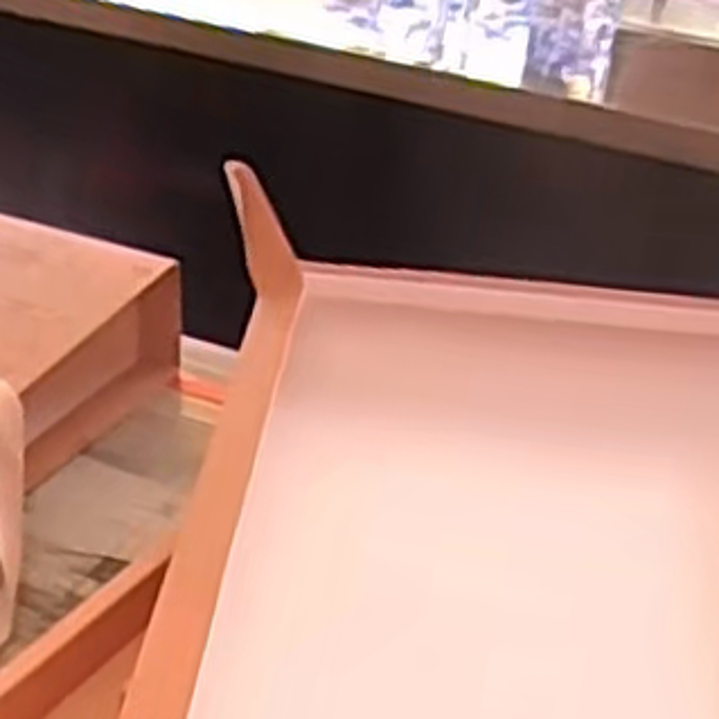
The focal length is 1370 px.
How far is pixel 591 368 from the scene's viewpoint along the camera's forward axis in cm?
72.0

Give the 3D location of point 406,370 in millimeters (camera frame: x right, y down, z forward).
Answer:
(23, 6, 696)

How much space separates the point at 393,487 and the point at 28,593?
20.4cm

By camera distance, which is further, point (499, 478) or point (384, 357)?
point (384, 357)

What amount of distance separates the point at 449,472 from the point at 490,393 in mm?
78

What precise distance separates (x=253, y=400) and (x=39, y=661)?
0.550ft

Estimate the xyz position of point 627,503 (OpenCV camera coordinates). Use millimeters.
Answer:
(119, 65, 616)

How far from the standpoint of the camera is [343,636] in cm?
53.3

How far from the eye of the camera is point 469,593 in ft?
1.844

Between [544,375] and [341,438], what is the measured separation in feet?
0.438

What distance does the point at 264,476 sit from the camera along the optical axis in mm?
596

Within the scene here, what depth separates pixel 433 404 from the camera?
67.2 cm

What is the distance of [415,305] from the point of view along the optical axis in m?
0.751

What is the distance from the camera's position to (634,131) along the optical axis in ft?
3.877

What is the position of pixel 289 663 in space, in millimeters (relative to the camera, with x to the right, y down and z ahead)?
(-27, 117, 519)

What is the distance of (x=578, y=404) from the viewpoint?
2.263ft

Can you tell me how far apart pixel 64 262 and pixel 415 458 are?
30.8 cm

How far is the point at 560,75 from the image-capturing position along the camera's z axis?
3.814 feet

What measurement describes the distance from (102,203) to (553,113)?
4.865 ft
